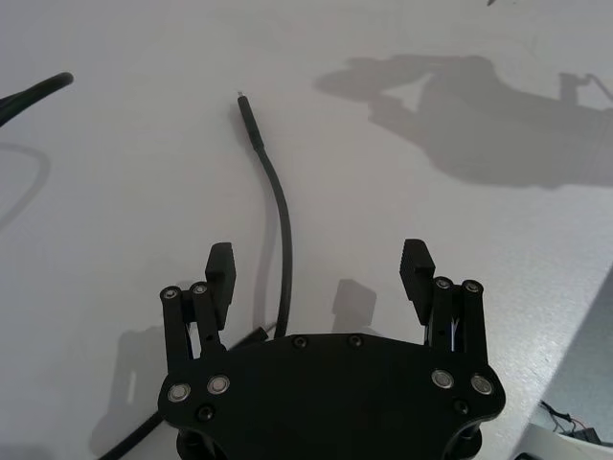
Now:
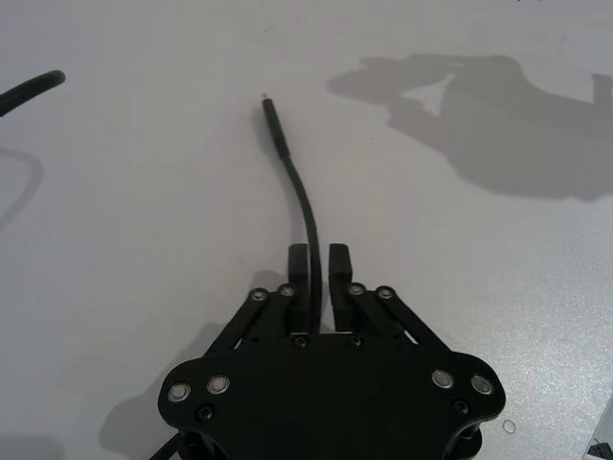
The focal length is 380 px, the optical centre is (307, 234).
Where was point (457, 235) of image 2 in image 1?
[430, 221]
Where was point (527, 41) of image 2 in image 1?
[501, 42]
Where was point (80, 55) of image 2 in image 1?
[84, 57]
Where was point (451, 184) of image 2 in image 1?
[426, 175]
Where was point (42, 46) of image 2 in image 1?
[48, 49]
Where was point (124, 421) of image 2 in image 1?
[128, 385]
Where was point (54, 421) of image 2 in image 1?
[66, 385]
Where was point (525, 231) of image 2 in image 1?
[492, 217]
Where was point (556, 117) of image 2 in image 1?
[525, 113]
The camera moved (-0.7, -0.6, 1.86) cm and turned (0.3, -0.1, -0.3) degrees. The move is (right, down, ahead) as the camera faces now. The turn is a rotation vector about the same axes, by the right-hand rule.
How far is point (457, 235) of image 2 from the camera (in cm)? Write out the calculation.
In image 1: (430, 221)
Lens distortion: small
Without the rotation = (430, 221) rotated by (-0.3, 0.1, 0.3) degrees = (431, 224)
Disparity in x = 431 - 457 = -26 px
Pixels from centre = 431 - 307 = 124 px
Depth = (focal length × move right - pixels from centre × move ahead) / disparity = (380 × (-0.7) - 124 × 1.86) / (-26) = (-266 - 230.64) / (-26) = -496.64 / (-26) = 19.1 cm
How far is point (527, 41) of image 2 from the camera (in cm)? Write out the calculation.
In image 1: (501, 42)
Lens distortion: small
Without the rotation = (501, 42) rotated by (-0.3, 0.1, 0.3) degrees = (502, 45)
Disparity in x = 502 - 527 = -25 px
Pixels from centre = 502 - 307 = 195 px
Depth = (focal length × move right - pixels from centre × move ahead) / disparity = (380 × (-0.7) - 195 × 1.86) / (-25) = (-266 - 362.7) / (-25) = -628.7 / (-25) = 25.1 cm
